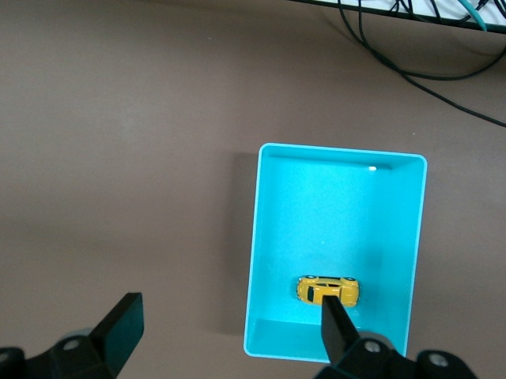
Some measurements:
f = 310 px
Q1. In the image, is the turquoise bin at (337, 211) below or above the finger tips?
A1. Above.

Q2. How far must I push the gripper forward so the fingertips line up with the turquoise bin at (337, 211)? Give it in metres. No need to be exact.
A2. 0.37

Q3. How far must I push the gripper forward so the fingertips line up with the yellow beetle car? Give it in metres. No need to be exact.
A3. 0.34

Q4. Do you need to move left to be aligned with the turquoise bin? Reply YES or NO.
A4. NO.

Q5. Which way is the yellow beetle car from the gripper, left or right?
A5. right

